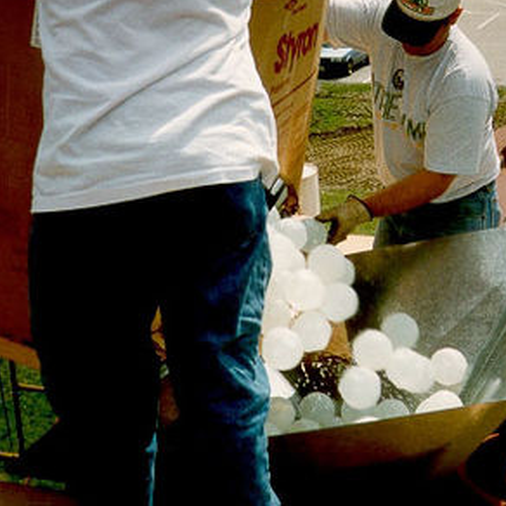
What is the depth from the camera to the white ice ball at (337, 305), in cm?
251.8
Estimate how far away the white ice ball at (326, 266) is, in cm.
251.8
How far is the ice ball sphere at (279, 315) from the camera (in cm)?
242.4
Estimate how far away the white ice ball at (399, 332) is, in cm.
252.3
